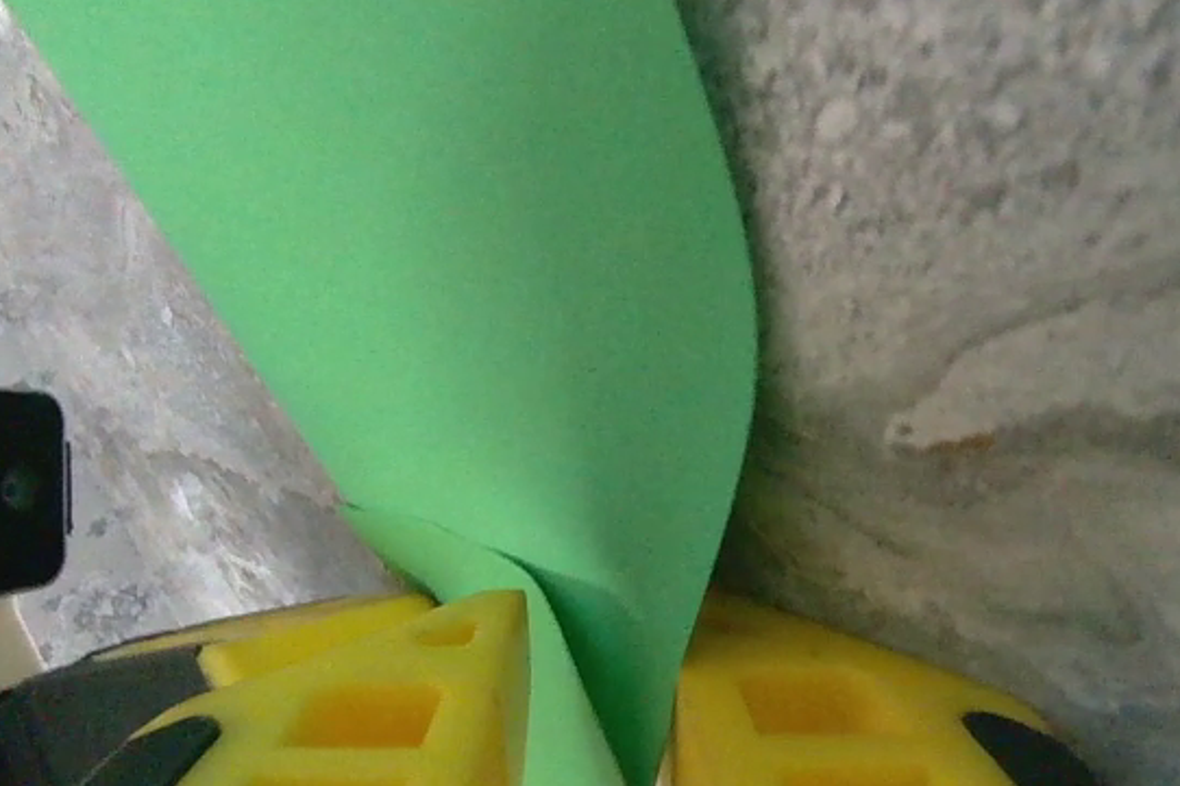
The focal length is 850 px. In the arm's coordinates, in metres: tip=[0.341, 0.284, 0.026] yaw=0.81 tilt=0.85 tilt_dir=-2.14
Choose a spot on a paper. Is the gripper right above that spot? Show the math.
Paper: at (386, 151)
Spot straight below the gripper: (596, 622)
Gap right in the image ≈ -0.030 m
Gap up in the image ≈ 0.047 m
Image right, in the arm's axes = (cos(yaw), sin(yaw)) = (cos(0.81), sin(0.81)) = (0.689, 0.724)
Image up, in the arm's axes = (-sin(yaw), cos(yaw)) = (-0.724, 0.689)
Move = gap right × image right + gap up × image up = -0.030 × (0.689, 0.724) + 0.047 × (-0.724, 0.689) = (-0.055, 0.011) m
New position = tip + move = (0.341, 0.284) + (-0.055, 0.011) = (0.286, 0.295) m
Distance to move = √((-0.055)² + 0.011²) = 0.056 m
Lined up (within 0.02 m)? 0.056 ≥ 0.02, so no
